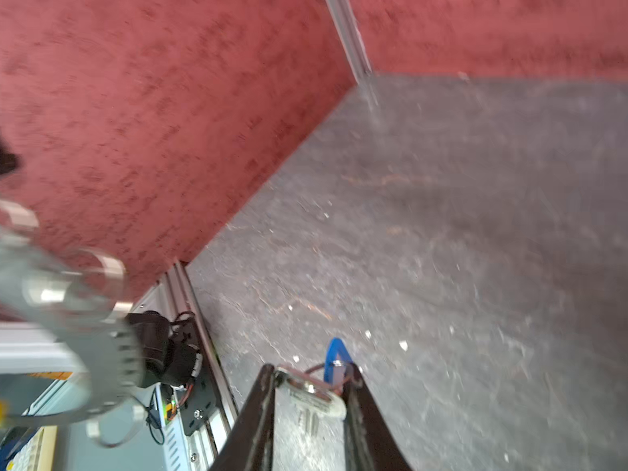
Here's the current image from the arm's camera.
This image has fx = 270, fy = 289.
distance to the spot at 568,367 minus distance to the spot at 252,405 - 19.7 centimeters
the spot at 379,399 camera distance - 33.2 centimeters
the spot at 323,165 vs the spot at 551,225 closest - the spot at 551,225
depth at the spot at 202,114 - 61.0 centimeters
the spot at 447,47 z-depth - 56.8 centimeters
